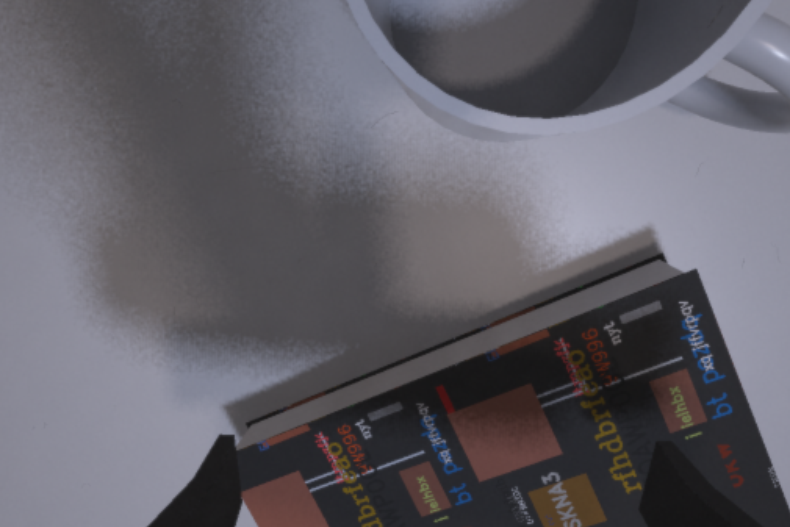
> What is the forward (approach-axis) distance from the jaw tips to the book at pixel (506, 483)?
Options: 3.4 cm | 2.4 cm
3.4 cm
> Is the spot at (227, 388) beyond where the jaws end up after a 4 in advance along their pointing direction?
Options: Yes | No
No
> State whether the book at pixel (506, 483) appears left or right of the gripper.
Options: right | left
right
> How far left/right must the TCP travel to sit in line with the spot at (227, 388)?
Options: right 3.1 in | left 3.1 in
left 3.1 in
